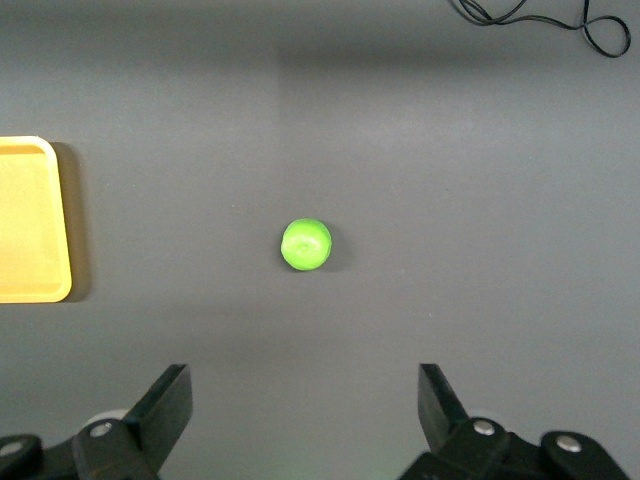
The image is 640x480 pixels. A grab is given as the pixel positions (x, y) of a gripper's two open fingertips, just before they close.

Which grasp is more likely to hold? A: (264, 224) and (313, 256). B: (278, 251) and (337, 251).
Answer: B

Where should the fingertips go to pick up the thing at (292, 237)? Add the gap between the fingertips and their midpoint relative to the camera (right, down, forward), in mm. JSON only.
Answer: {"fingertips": [[280, 230], [332, 257]], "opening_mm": 90, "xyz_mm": [-24, 4, 587]}

